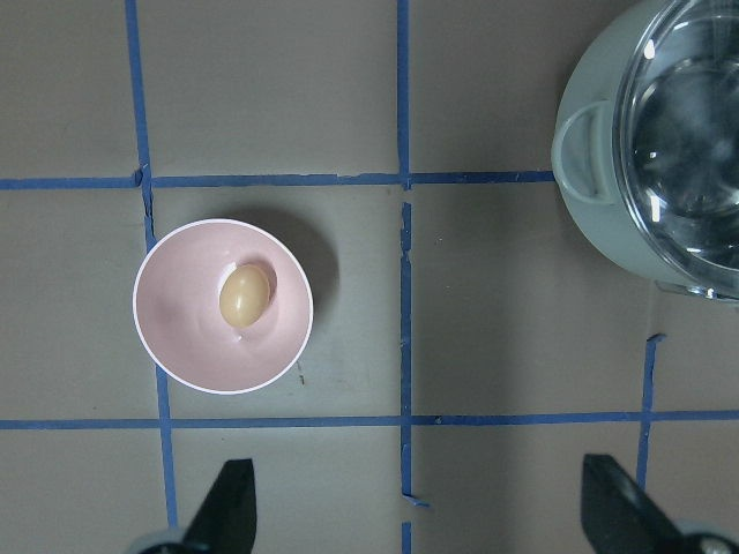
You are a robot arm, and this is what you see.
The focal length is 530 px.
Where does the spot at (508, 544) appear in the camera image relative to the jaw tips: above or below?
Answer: below
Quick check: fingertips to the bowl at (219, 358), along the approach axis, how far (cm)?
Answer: 33.0 cm
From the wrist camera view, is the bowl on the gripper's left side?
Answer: yes
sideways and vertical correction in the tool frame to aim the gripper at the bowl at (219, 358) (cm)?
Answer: 15.4 cm to the left, 5.1 cm down
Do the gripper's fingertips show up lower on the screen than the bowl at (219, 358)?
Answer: yes
